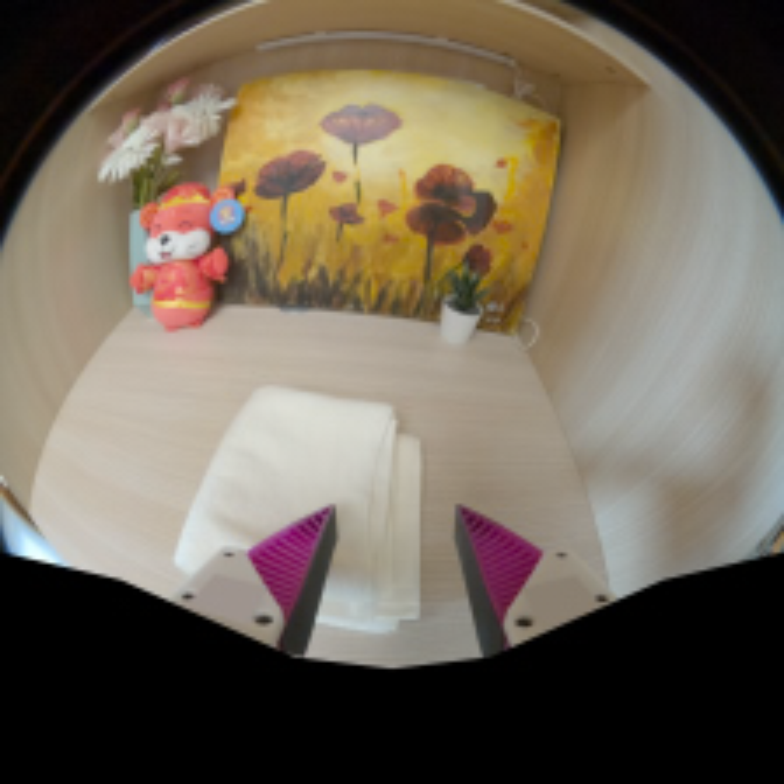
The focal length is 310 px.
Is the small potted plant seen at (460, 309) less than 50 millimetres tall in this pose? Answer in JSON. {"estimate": false}
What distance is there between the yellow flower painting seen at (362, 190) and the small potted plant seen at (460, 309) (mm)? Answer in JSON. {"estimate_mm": 218}
